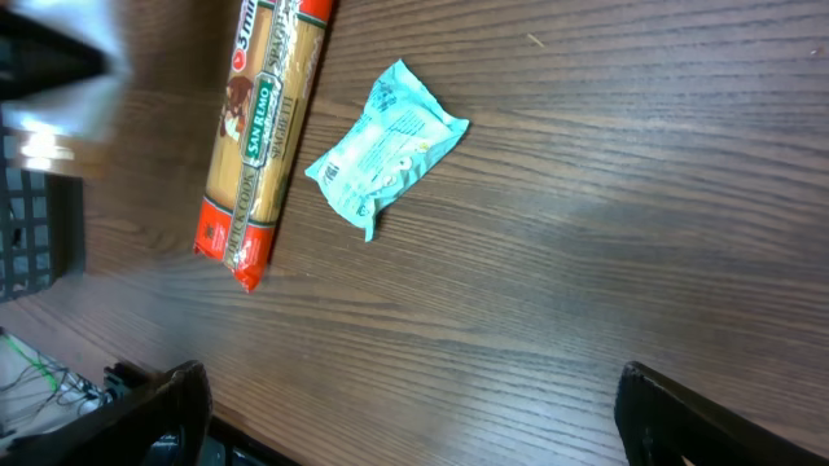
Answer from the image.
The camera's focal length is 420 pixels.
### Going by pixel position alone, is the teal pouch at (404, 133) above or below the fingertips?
Above.

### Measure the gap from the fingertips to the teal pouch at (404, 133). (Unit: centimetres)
Approx. 23.4 centimeters.

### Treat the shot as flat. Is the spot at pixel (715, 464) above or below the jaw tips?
Below.

